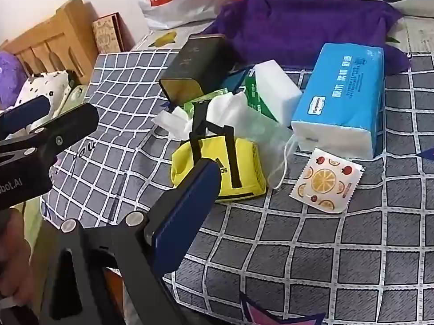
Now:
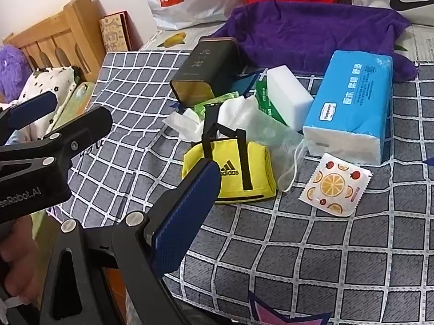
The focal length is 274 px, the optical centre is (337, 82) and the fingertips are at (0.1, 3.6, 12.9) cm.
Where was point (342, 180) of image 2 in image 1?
[333, 175]
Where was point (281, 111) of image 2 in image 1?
[270, 106]
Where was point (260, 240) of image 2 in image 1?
[251, 239]
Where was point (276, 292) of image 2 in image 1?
[267, 293]
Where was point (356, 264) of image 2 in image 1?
[348, 262]
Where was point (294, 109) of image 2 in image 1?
[283, 104]
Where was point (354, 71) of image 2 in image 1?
[344, 63]
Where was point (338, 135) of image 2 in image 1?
[327, 129]
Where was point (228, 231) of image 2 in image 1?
[218, 231]
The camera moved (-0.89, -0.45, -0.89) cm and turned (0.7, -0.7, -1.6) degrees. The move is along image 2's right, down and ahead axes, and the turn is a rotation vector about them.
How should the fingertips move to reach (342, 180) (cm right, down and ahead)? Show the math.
Same point in image 1: (333, 175)
Lens distortion: small
Corrected for the turn = (333, 175) rotated by (-0.7, 0.7, 1.6) degrees = (334, 179)
Disparity in x = 334 - 342 = -8 px, too small to triangulate
Estimated depth ≈ 29.4 cm
Right of the camera ≈ 0.6 cm
Down from the camera ≈ 11.0 cm
Offset = (right, down, depth) - fingertips = (0.6, 11.0, 29.4) - (0.1, 3.6, 12.9) = (0.5, 7.4, 16.5) cm
Between the fingers? no
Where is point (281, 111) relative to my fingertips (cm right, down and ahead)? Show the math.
Same point in image 1: (270, 106)
Lens distortion: small
Corrected for the turn = (270, 106) rotated by (-0.7, 0.7, 1.6) degrees = (273, 107)
Disparity in x = 273 - 281 = -8 px, too small to triangulate
Estimated depth ≈ 36.1 cm
Right of the camera = (x - centre x) * depth / focal length = (281 - 337) * 36.1 / 274 = -7.4 cm
Down from the camera = (y - centre y) * depth / focal length = (111 - 82) * 36.1 / 274 = 3.8 cm
Offset = (right, down, depth) - fingertips = (-7.4, 3.8, 36.1) - (0.1, 3.6, 12.9) = (-7.5, 0.2, 23.2) cm
Between the fingers? no
